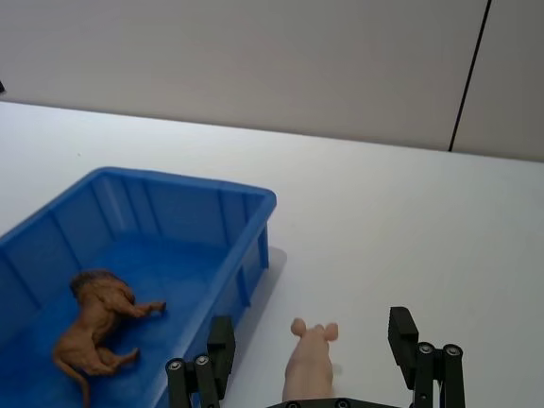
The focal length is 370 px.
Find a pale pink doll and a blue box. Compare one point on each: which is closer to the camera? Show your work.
Pale pink doll: at (311, 363), depth ~ 21.9 cm
Blue box: at (180, 182), depth ~ 32.9 cm
Compare the depths: 21.9 < 32.9
Closer: pale pink doll
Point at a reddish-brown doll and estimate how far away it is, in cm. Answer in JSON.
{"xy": [95, 331], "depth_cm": 25.8}
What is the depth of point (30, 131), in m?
0.564
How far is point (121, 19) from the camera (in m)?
0.518
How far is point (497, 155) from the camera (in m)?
0.515
